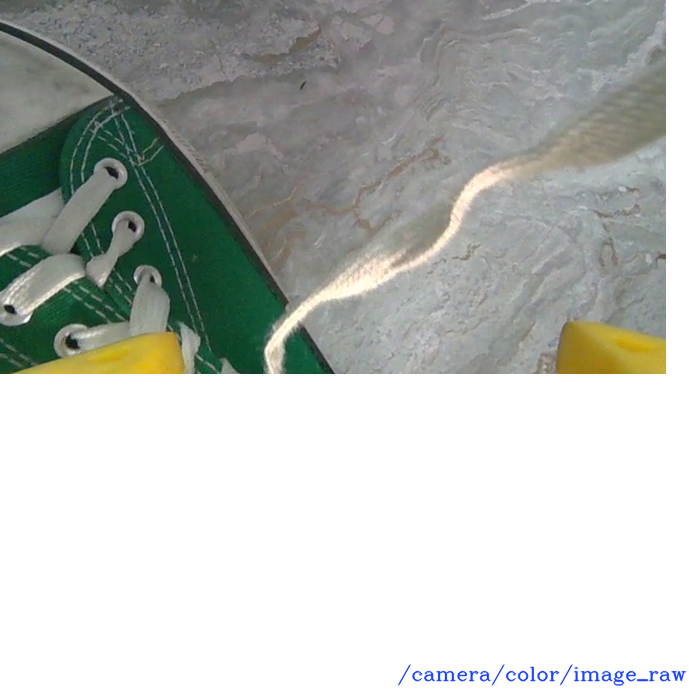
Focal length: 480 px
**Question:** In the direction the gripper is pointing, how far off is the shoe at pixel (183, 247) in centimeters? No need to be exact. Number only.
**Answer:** 6

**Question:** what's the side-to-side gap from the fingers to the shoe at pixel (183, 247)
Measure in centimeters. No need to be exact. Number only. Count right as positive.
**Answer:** -6

